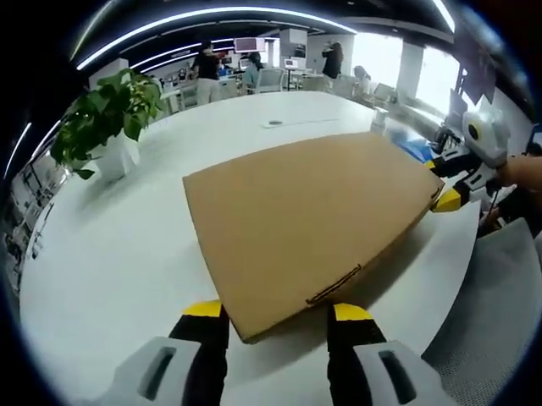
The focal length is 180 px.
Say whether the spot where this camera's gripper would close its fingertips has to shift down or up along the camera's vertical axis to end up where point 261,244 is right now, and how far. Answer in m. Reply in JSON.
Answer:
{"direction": "up", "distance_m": 0.036}

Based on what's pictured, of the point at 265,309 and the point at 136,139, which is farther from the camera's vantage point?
the point at 136,139

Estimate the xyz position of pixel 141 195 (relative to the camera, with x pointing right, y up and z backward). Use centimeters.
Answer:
(-28.4, 5.0, -28.2)

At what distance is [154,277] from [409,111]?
8.294 feet

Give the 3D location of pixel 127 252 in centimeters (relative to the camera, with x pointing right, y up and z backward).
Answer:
(-23.7, -5.0, -19.9)

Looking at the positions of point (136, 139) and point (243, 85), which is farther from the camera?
point (243, 85)

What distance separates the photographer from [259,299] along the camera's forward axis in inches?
3.30

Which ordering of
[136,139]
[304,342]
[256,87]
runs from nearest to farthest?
1. [304,342]
2. [136,139]
3. [256,87]

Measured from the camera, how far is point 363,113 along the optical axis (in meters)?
0.65

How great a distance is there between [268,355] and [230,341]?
0.131 ft

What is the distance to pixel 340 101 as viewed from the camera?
2.595 feet

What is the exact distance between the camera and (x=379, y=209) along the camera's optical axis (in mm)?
125

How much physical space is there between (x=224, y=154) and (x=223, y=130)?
15.7 cm

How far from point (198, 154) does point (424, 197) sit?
43.3 centimetres

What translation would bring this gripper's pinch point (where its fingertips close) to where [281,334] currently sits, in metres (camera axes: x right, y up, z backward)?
(0.004, -0.061, -0.025)

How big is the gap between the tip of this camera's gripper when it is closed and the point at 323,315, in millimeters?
74

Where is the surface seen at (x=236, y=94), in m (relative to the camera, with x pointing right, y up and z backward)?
(-0.708, 2.075, -2.343)

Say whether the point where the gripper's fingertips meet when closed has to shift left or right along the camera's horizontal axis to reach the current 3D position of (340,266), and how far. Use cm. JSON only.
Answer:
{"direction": "right", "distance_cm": 3.7}

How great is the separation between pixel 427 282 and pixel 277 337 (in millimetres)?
207

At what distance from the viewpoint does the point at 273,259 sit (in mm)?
98

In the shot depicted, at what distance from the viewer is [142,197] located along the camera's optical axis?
0.913 ft

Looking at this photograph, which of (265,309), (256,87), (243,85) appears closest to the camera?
(265,309)

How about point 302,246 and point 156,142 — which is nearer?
point 302,246

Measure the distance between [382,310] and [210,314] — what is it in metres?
0.18

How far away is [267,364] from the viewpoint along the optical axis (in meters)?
0.13

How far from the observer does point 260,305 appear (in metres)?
0.08

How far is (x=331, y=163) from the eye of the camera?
0.16 m
